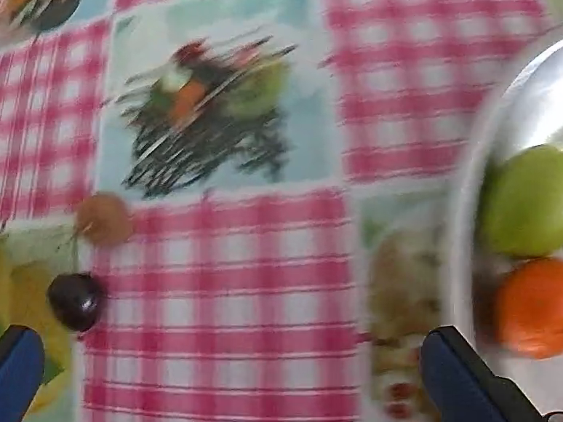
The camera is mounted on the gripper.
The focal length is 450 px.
Switching this landscape shot to portrait by rotating it 90 degrees to the left, is the longan below or above the green fruit seen at (537, 201)?
a) below
b) above
a) below

Sorting objects by depth in ascending order, with depth measured from the camera, which comes first, the green fruit seen at (537, 201) or the longan?
a) the longan
b) the green fruit
b) the green fruit

Does dragging the longan rightward take it away from the middle of the image?
a) no
b) yes
a) no

Would panning the wrist camera slightly left bring the green fruit seen at (537, 201) nearer the image centre?
a) yes
b) no
b) no

